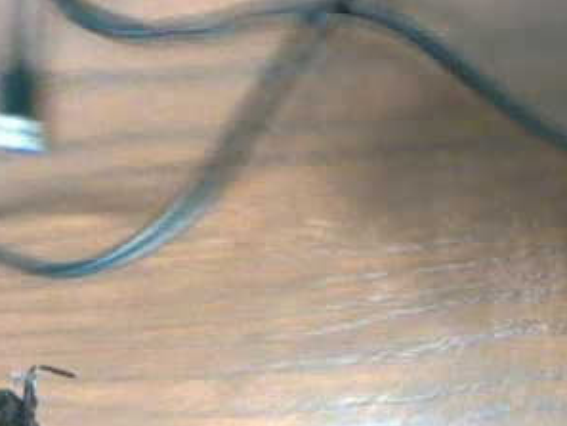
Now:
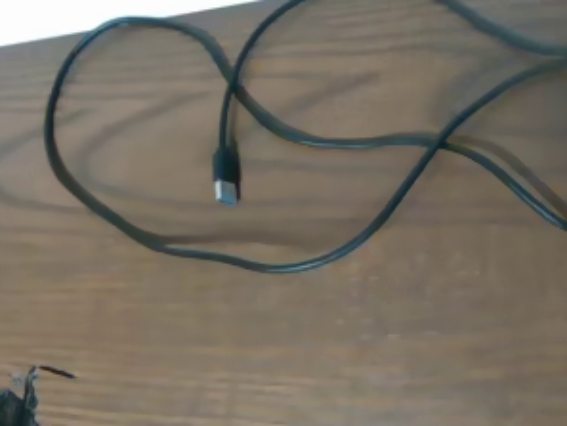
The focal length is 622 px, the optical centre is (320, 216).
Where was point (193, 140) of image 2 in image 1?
out of view
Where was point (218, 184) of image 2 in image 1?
[2, 121]
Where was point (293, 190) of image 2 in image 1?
[117, 117]
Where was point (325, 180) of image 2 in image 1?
[163, 96]
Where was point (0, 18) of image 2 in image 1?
out of view
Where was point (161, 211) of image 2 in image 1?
out of view
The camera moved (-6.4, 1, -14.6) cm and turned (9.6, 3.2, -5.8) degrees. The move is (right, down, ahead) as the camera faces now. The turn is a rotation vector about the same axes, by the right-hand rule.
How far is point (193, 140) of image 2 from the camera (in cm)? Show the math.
Match in image 1: out of view, so can't triangulate
Depth ≈ 39.2 cm
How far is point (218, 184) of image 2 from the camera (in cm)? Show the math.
Match in image 1: (2, 121)
Lens distortion: small
With the camera's turn undone = (2, 121) rotated by (-9.6, -3.2, 5.8) degrees = (-31, 191)
Parallax in x = -31 − 218 = -249 px
Pixels from centre = -31 − 320 = -351 px
Depth = (focal length × move right − pixels from centre × move ahead) ÷ parallax = (622 × (-6.4) − (-351) × (-14.6)) ÷ (-249) = (-3980.8 − 5124.6) ÷ (-249) = -9105.4 ÷ (-249) = 36.6 cm
